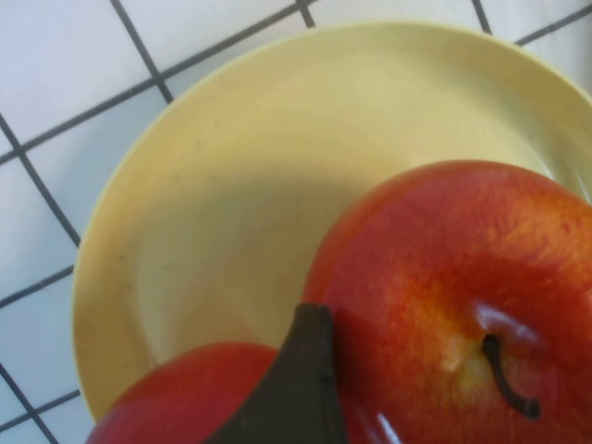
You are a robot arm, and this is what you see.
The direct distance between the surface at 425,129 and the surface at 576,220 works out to 93 mm.
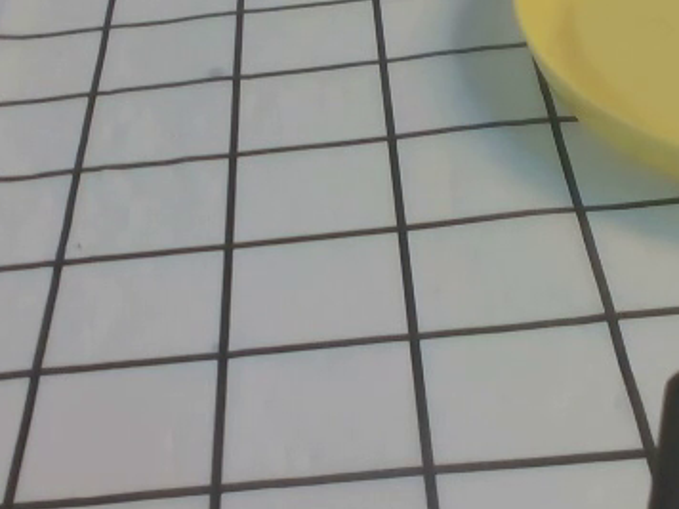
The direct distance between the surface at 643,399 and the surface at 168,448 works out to 111 mm.
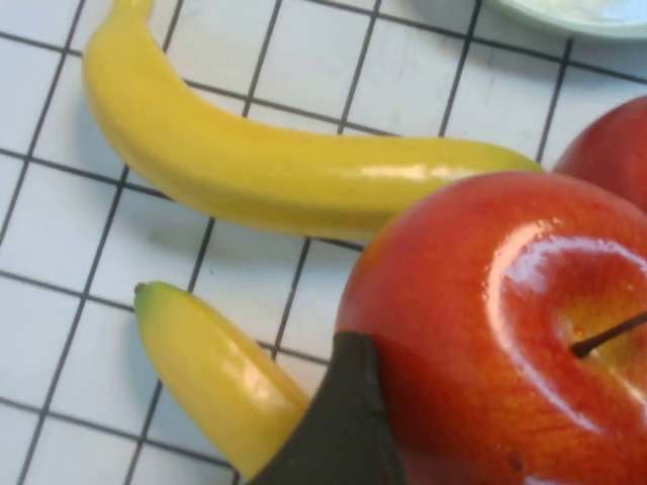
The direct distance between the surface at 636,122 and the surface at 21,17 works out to 254 mm.
